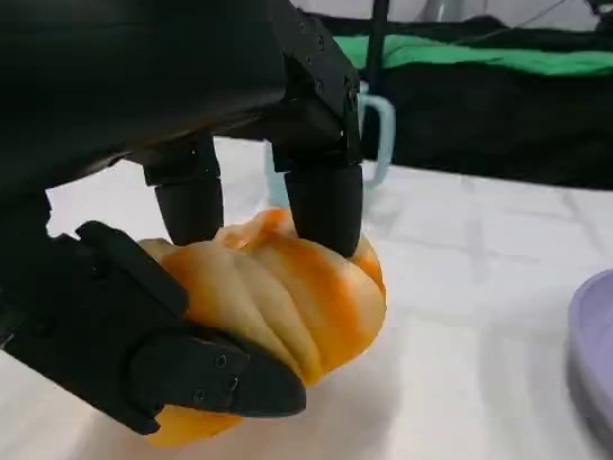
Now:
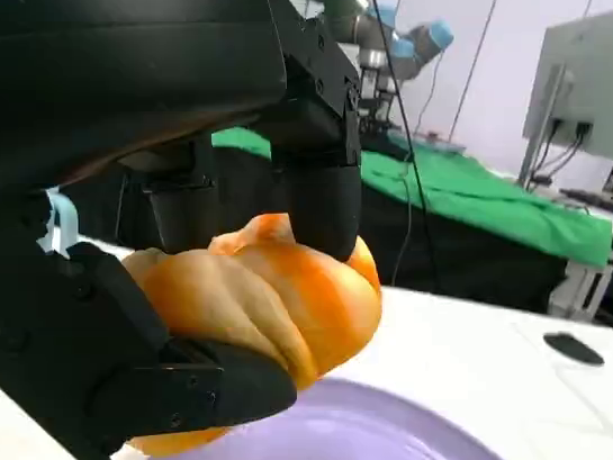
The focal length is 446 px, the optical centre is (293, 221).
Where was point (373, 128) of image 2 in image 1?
out of view
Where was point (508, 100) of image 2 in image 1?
out of view
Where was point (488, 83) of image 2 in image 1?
out of view
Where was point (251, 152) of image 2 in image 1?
[492, 65]
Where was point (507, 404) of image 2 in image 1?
out of view
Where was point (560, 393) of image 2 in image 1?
out of view
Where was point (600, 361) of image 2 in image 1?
out of view
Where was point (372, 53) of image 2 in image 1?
out of view
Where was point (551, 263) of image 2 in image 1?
out of view
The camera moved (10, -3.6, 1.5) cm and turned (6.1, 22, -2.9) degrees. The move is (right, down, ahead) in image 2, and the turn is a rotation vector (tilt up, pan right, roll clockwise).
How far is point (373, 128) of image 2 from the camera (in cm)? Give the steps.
Match in image 1: out of view, so can't triangulate
Depth by eye ~ 120.3 cm
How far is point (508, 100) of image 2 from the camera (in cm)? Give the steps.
Match in image 1: out of view, so can't triangulate
Depth by eye ~ 188.3 cm
